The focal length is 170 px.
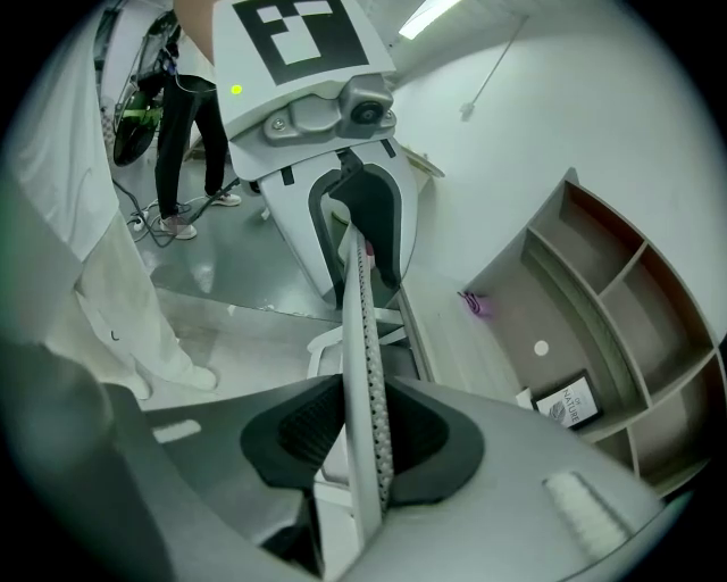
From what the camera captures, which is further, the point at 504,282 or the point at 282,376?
the point at 282,376

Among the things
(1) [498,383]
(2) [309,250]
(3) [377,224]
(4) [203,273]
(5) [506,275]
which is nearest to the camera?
(2) [309,250]

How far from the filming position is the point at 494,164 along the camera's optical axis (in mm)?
627

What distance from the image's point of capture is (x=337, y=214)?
153.2cm

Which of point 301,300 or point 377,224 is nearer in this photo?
point 377,224

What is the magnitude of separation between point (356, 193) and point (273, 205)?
0.241 feet

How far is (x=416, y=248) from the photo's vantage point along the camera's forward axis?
113.9 cm

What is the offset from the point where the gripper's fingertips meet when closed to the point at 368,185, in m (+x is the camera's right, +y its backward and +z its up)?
(0.011, -0.008, 0.130)

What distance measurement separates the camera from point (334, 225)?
4.715 feet

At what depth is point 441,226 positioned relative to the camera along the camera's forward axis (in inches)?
37.46

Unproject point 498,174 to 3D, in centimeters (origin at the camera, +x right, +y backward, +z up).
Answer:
(66.0, -61.3, 56.6)

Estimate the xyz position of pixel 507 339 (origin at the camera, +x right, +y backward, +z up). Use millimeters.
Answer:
(539, -518, -183)

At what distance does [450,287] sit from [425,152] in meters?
1.324

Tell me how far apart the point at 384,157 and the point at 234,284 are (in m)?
0.880

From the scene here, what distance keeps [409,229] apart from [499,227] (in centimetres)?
79.0

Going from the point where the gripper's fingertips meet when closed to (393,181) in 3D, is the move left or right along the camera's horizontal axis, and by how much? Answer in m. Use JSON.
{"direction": "right", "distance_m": 0.028}

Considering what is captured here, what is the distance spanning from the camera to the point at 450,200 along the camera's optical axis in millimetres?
905

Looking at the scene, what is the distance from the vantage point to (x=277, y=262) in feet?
2.989

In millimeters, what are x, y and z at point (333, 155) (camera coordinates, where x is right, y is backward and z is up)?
(-17, -83, 78)

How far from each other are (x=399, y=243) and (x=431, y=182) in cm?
132.3

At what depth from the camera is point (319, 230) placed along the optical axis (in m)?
0.092

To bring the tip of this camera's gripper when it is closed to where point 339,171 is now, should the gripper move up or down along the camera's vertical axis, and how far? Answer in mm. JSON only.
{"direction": "up", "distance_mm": 123}

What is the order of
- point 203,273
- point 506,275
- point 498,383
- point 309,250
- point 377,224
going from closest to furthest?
point 309,250 < point 377,224 < point 498,383 < point 506,275 < point 203,273

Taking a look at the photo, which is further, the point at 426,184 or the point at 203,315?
the point at 426,184

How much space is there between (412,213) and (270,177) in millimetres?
93

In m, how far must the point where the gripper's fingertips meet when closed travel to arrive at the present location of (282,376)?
0.893

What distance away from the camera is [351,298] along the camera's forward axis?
10.8 cm
